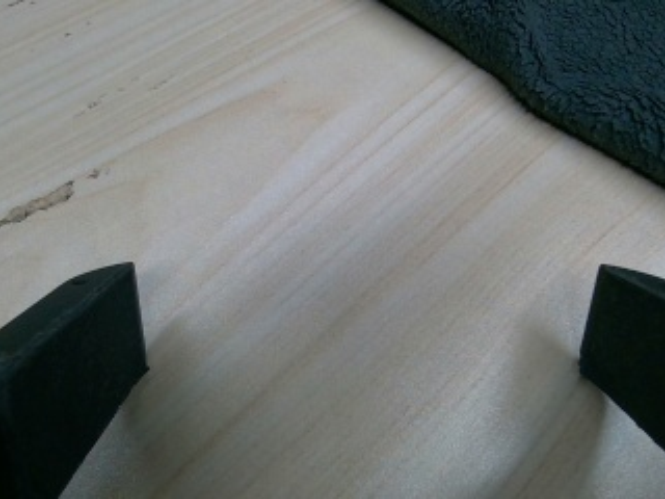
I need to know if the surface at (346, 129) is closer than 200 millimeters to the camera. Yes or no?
yes
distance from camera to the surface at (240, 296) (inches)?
4.1 inches
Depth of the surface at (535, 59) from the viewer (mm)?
130 millimeters
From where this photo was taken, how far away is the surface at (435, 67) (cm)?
13.8 centimeters
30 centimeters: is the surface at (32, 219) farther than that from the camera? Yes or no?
no
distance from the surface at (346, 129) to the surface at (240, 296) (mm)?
56 millimeters
